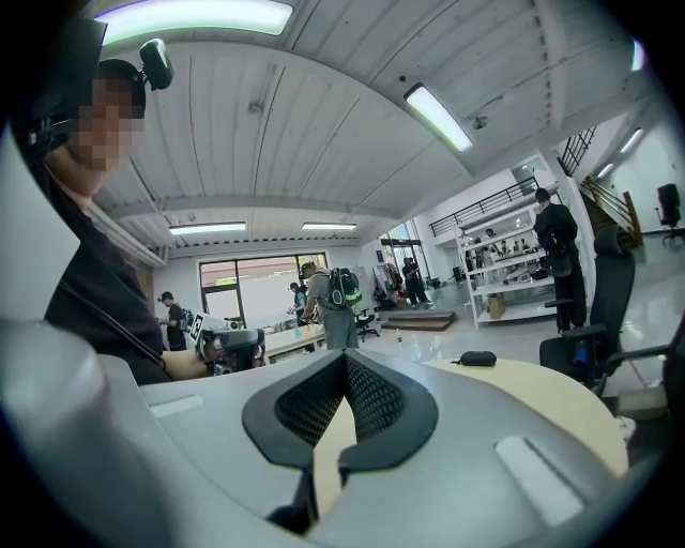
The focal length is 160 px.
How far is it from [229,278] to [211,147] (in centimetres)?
332.6

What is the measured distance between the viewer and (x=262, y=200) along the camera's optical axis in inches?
89.33

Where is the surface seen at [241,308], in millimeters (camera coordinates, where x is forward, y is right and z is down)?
(3694, -2610, 993)

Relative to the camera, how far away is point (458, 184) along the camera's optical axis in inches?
104.87

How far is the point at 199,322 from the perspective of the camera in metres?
0.247

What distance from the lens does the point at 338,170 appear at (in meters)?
2.164

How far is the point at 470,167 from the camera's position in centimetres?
230.3

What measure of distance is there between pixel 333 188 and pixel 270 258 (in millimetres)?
2806

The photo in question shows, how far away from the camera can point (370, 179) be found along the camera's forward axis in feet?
8.251

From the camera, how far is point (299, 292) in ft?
12.330

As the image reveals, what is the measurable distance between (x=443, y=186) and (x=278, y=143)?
128.37 inches

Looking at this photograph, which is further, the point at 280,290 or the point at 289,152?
the point at 280,290

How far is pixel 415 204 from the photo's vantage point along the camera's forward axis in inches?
141.80

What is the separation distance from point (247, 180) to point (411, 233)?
5.906 metres

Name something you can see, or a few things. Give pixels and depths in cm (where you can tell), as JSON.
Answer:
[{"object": "backpack", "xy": [333, 300]}, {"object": "case", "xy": [476, 359], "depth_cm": 52.8}]

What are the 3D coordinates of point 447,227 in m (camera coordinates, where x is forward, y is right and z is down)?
(6.265, 4.613, -1.882)

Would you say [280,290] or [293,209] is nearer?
[293,209]

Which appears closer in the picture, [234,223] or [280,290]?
[234,223]
